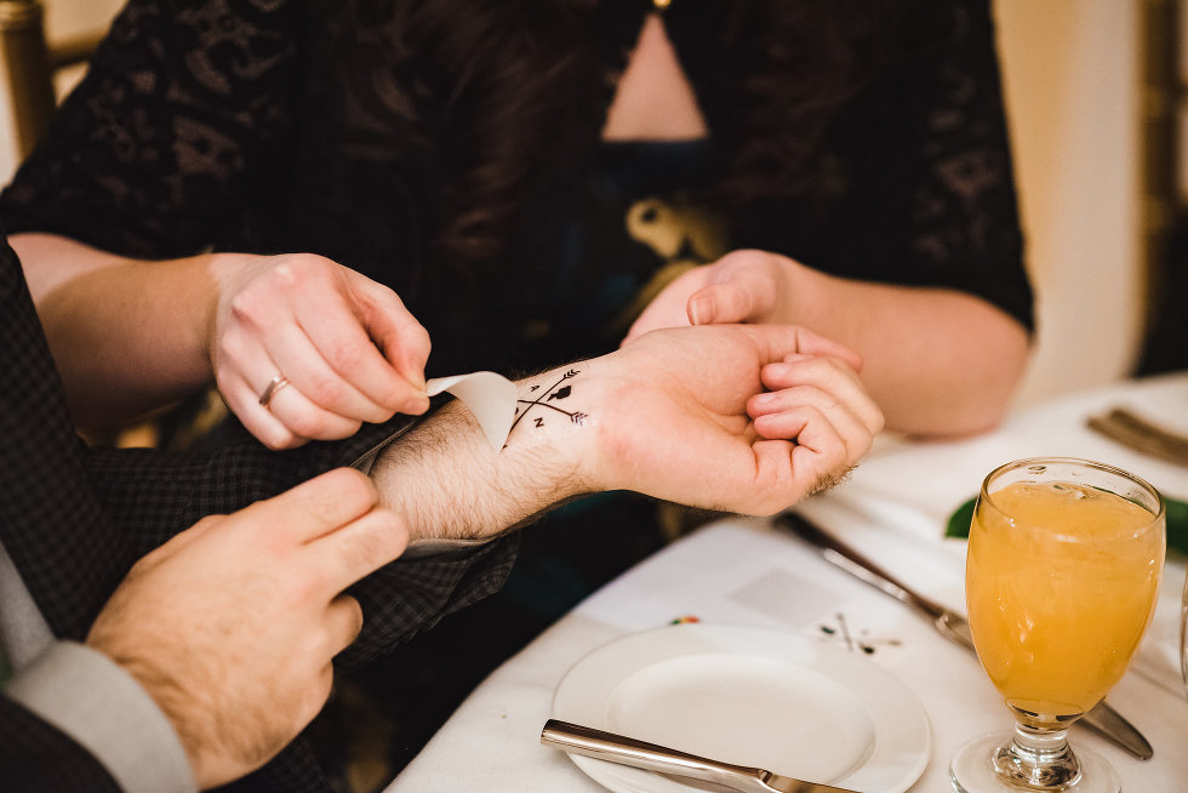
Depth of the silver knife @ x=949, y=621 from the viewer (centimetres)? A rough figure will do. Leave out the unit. 61
